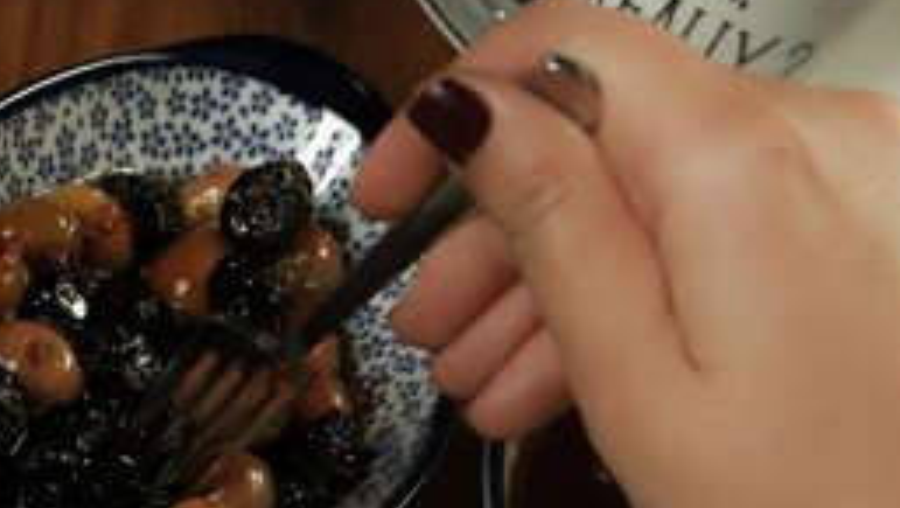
The metal fork at (278, 366) and the bowl of olives at (110, 310) are 3.7 centimeters apart.
The scene depth at the metal fork at (278, 366) is 55.9 centimeters.
